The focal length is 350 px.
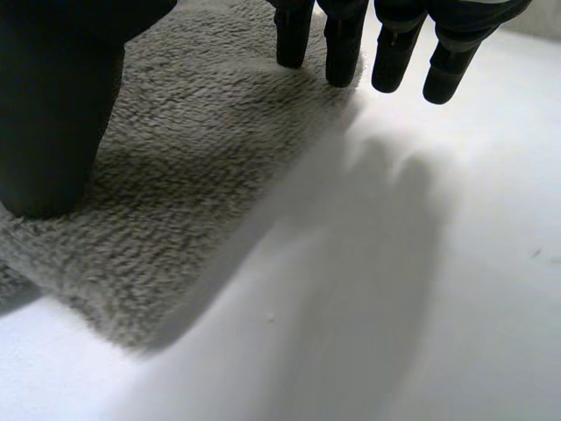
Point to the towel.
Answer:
(194, 149)

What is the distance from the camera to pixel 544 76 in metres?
0.34

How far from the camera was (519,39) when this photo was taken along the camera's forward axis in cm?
48.7
